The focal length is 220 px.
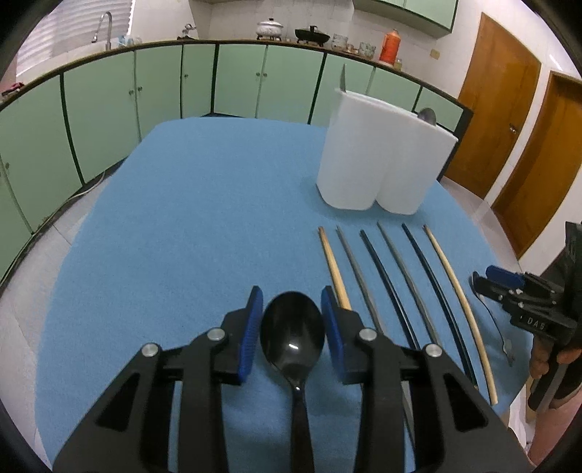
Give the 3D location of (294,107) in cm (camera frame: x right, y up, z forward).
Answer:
(1.0, 107.1, 158.6)

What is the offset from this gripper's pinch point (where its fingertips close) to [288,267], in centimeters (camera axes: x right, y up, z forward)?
(-0.3, 1.3, 5.1)

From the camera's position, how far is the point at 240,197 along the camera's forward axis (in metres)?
0.231

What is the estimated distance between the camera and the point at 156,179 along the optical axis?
0.231 meters

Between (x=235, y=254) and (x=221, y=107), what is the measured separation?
2.085 meters

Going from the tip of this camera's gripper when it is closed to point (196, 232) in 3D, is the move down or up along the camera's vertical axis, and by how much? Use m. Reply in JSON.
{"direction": "up", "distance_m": 0.042}

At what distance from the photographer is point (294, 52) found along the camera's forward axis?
49.16 inches

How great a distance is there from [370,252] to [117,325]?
0.228m

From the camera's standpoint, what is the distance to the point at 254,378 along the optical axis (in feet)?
0.385

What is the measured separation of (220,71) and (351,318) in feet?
7.085

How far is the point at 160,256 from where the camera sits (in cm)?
16.3

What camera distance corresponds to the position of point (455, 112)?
1135 mm

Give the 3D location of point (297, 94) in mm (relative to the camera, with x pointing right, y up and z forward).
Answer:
(33, 1149, 1500)

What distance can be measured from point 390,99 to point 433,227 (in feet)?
5.034

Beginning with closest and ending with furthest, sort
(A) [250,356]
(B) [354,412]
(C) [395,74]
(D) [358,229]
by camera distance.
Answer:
1. (A) [250,356]
2. (B) [354,412]
3. (D) [358,229]
4. (C) [395,74]

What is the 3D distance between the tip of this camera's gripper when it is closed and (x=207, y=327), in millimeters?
62

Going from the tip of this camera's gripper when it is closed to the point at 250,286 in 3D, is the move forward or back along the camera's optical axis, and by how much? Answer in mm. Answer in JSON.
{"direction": "forward", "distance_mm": 32}

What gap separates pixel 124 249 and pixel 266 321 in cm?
14.7

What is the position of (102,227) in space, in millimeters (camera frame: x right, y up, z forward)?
(-196, 13, 168)

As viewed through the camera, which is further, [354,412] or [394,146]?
[394,146]

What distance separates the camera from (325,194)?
0.251 m

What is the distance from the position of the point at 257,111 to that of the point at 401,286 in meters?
1.940

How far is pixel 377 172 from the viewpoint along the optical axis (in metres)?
0.216

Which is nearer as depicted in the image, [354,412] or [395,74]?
[354,412]

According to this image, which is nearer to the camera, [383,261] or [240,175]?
[383,261]

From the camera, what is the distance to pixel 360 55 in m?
1.205

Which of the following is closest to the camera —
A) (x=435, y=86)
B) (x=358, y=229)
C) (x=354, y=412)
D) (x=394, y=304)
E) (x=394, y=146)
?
(x=354, y=412)
